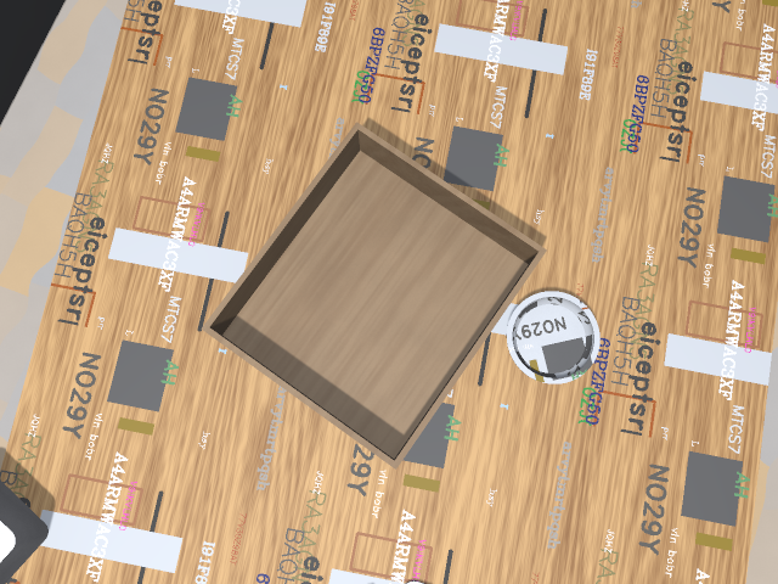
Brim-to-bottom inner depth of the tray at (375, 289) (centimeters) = 3.4 cm
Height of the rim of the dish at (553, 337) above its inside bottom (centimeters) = 0.7 cm
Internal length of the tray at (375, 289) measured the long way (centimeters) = 13.8 cm
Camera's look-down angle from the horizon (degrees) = 80 degrees
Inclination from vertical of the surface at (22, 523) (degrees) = 0 degrees
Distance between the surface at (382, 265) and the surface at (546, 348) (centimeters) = 10.7 cm
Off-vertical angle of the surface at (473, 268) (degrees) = 90 degrees
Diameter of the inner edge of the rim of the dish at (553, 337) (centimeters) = 4.7 cm
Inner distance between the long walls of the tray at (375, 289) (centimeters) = 12.2 cm
